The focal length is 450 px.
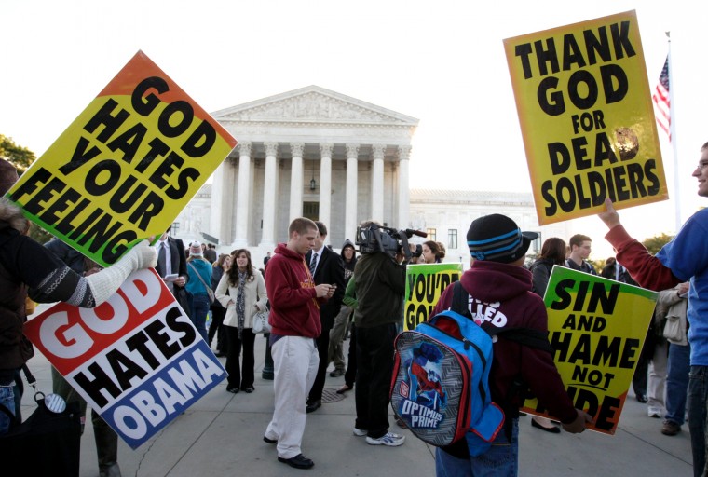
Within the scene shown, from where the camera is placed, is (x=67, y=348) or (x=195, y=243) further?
(x=195, y=243)

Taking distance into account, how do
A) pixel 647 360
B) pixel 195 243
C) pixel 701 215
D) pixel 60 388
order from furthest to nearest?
pixel 195 243
pixel 647 360
pixel 60 388
pixel 701 215

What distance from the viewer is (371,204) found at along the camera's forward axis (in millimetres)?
44250

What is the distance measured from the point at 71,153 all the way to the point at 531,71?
2955mm

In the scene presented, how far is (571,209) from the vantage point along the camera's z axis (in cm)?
288

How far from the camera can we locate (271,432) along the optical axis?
4305 millimetres

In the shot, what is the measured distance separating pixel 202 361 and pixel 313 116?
134ft

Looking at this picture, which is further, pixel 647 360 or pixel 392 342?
pixel 647 360

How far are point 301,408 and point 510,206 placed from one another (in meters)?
49.2

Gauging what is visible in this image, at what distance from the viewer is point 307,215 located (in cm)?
4638

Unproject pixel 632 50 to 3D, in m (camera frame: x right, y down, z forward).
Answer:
(1.82, -1.23, 2.97)

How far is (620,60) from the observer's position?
9.75ft

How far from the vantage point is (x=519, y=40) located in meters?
3.00

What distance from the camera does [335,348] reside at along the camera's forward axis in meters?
7.58

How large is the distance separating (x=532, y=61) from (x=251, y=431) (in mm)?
4261

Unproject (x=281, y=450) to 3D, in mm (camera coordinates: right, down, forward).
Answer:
(-614, 1803, 3852)

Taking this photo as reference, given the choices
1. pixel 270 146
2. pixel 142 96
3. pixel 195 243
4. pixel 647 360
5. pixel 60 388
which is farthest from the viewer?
pixel 270 146

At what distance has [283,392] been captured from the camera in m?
3.90

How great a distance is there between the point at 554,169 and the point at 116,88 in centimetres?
284

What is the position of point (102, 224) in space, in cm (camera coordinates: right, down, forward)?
(-154, -9, 276)

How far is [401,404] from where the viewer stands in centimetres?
200

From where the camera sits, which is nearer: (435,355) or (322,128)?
(435,355)

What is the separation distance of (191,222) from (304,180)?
12.6 metres
